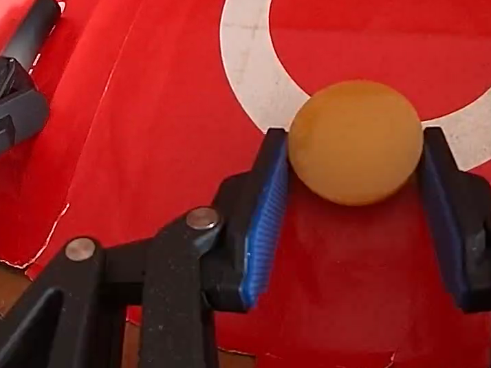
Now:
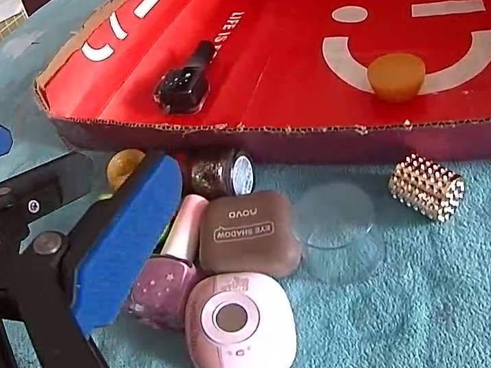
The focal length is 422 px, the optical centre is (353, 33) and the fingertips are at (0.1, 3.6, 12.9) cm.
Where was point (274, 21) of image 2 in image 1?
out of view
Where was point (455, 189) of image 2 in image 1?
out of view
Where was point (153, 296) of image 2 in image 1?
out of view
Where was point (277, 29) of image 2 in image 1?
out of view
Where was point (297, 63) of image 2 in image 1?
[174, 38]
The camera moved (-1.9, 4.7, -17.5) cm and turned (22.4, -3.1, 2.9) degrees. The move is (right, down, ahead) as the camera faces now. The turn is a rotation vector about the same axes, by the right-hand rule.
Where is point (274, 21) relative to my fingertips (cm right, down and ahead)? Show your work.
In image 1: out of view, so can't triangulate
Depth by eye: about 37.9 cm
Right of the camera = (x - centre x) * depth / focal length = (274 - 353) * 37.9 / 422 = -7.1 cm
Down from the camera = (y - centre y) * depth / focal length = (21 - 33) * 37.9 / 422 = -1.1 cm
Offset = (right, down, depth) - fingertips = (-7.1, -1.1, 37.9) - (0.1, 3.6, 12.9) = (-7.2, -4.7, 25.0) cm
Would closing now pinch that exact spot? no
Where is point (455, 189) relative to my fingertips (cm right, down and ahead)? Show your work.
In image 1: out of view, so can't triangulate
Depth by eye: about 18.6 cm
Right of the camera: about 4.8 cm
Down from the camera: about 7.4 cm
Offset = (right, down, depth) - fingertips = (4.8, 7.4, 18.6) - (0.1, 3.6, 12.9) = (4.7, 3.8, 5.7) cm
Would closing now pinch that exact spot? no
